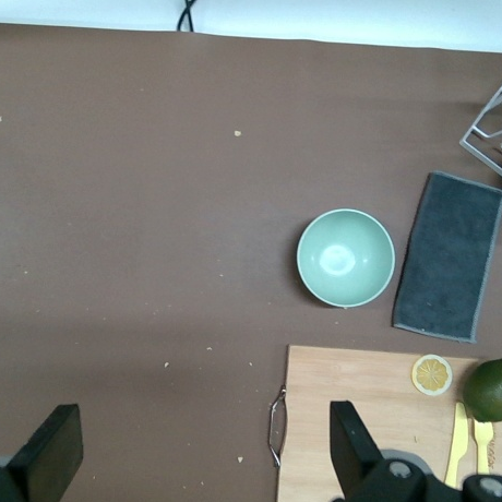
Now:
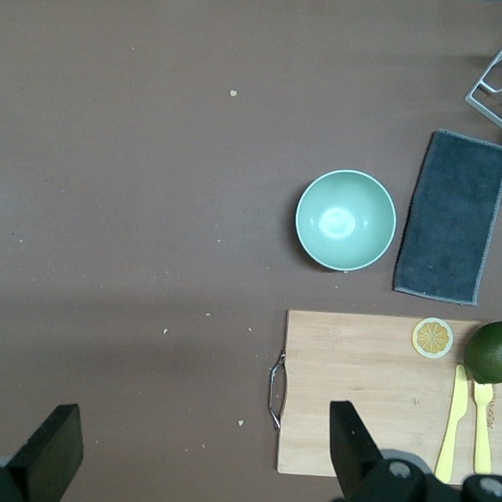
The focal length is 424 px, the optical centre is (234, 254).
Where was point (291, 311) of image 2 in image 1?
[292, 346]
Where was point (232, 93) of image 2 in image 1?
[237, 133]
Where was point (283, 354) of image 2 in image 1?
[283, 389]
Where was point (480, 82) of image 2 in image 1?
[473, 127]
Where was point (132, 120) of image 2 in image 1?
[139, 157]
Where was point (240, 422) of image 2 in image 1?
[240, 459]
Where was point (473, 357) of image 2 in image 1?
[472, 395]
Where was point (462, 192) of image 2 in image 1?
[458, 232]
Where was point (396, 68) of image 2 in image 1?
[393, 112]
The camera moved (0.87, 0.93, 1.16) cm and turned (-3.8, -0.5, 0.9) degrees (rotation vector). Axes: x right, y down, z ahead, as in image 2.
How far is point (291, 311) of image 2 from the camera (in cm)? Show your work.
Match in image 1: (292, 346)
Lens distortion: small
With the camera's turn undone = (292, 346) rotated by (3.8, 0.5, -0.9) degrees = (296, 316)
Shift in x = 296 − 291 = 5 px, too small to triangulate
Estimated depth ≈ 60.2 cm
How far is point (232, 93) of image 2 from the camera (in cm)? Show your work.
Match in image 1: (237, 133)
Lens distortion: small
With the camera's turn undone = (237, 133) rotated by (3.8, 0.5, -0.9) degrees = (239, 102)
Shift in y = 102 − 93 = 9 px, too small to triangulate
Estimated depth ≈ 60.5 cm
